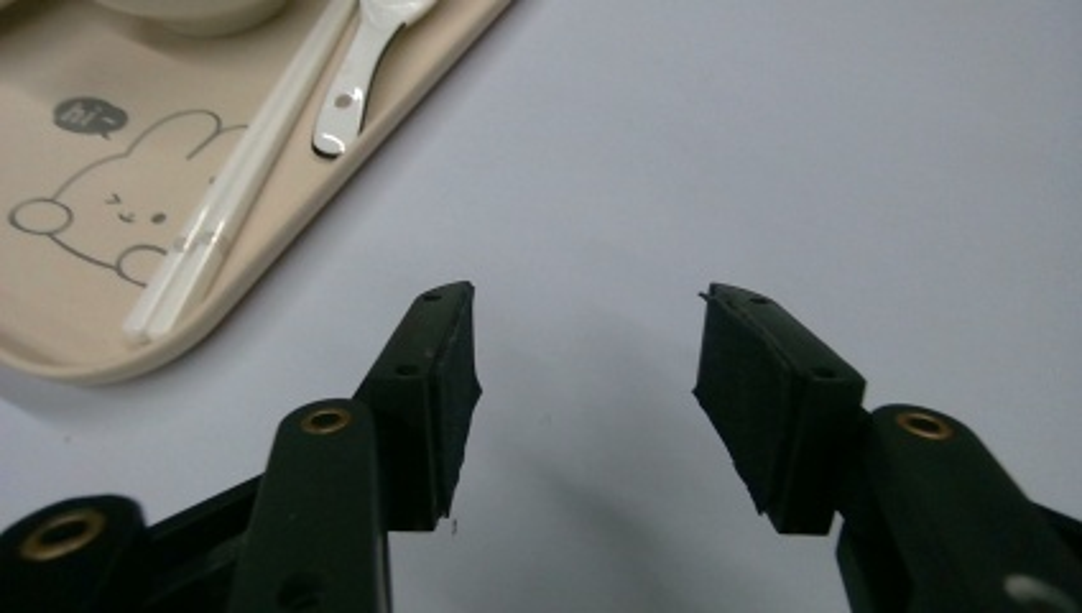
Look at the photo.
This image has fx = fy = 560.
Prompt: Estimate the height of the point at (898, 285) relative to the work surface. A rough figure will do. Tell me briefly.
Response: Measured up from the work surface, the point at (898, 285) is at 0 centimetres.

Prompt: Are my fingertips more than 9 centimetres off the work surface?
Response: nope

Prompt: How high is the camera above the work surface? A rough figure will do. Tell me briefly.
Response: The camera is 14 centimetres above the work surface.

